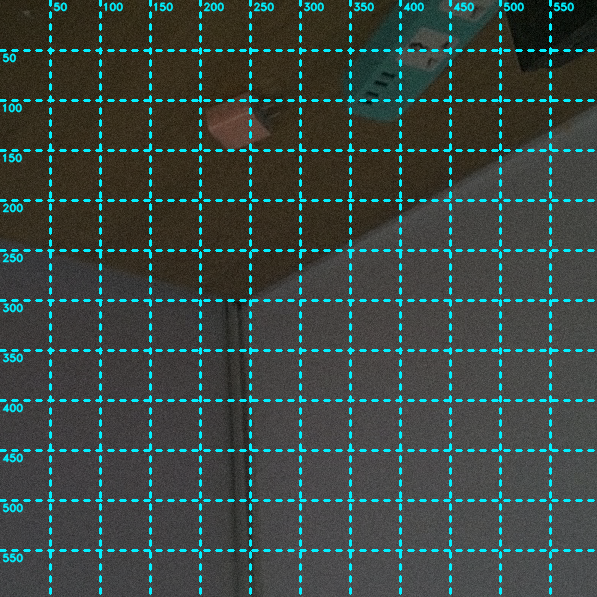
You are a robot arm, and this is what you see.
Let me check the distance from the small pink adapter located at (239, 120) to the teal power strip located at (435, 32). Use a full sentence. Measured in 3D, the distance from the small pink adapter located at (239, 120) to the teal power strip located at (435, 32) is 0.165 m.
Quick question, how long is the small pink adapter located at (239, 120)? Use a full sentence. The maximum extent of the small pink adapter located at (239, 120) is roughly 0.064 m.
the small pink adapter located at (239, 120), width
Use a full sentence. The physical width of the small pink adapter located at (239, 120) comes out to 0.041 m.
